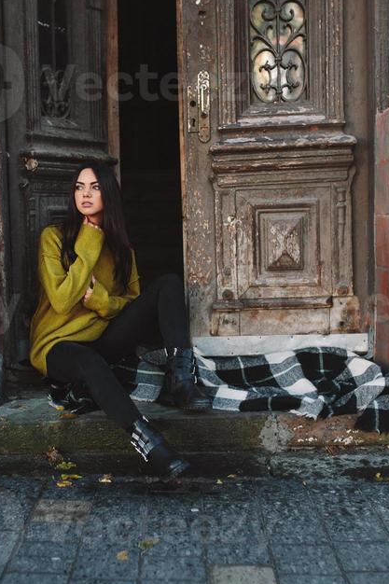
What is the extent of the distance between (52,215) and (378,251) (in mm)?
1816

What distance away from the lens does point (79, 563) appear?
8.37 feet

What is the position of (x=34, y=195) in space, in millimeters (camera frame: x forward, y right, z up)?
(4227, -897, 539)

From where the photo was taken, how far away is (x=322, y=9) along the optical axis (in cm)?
416

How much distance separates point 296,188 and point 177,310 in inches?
41.6

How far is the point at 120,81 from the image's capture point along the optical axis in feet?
27.1

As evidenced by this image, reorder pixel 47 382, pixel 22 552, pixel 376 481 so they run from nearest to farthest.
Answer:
pixel 22 552, pixel 376 481, pixel 47 382

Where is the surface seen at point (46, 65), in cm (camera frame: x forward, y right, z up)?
(432, -84, 128)

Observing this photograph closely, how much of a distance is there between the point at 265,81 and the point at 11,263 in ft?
5.65

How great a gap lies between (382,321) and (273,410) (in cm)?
81

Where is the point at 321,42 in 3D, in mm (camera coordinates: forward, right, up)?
(4177, 681, 1342)

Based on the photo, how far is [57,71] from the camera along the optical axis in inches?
172

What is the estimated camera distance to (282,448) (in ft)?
12.1

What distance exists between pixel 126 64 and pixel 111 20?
3286 millimetres

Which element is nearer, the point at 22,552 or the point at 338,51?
the point at 22,552

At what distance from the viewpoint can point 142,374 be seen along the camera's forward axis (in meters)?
3.91

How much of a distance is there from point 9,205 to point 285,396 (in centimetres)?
180

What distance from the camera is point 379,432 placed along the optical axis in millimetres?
3706

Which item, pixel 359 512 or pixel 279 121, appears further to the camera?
pixel 279 121

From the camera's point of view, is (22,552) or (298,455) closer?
(22,552)

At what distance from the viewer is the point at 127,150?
7.81 m

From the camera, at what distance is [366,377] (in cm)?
383

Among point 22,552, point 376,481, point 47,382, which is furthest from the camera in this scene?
point 47,382
